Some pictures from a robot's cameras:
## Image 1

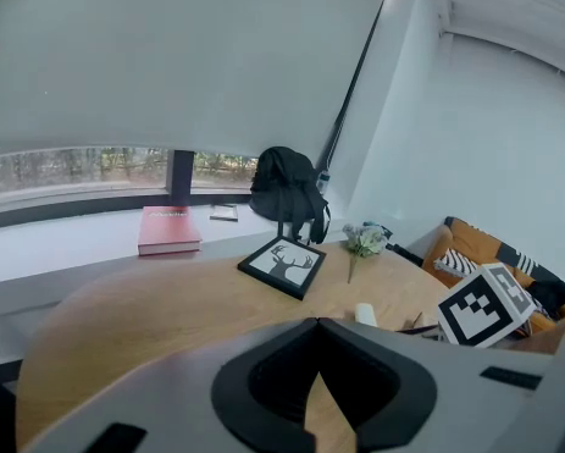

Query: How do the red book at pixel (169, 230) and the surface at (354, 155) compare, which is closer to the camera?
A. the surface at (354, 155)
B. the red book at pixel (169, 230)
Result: B. the red book at pixel (169, 230)
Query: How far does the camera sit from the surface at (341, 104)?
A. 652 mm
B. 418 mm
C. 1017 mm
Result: C. 1017 mm
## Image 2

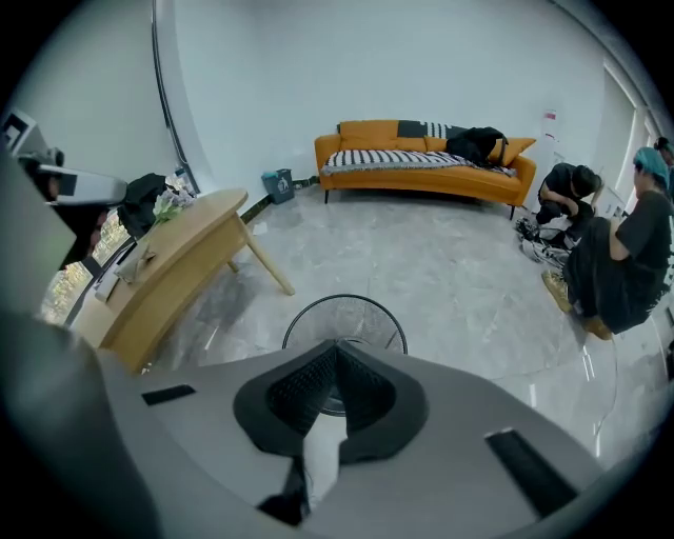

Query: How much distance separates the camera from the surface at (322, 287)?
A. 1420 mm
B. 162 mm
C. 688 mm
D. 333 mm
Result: C. 688 mm
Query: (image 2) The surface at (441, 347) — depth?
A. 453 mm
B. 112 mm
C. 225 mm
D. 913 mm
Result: A. 453 mm
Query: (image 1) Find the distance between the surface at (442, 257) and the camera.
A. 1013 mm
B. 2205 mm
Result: A. 1013 mm
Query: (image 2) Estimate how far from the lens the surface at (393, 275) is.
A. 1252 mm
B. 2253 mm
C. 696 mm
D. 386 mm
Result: C. 696 mm
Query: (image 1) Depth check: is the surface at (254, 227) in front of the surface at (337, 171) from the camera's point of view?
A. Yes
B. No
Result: A. Yes
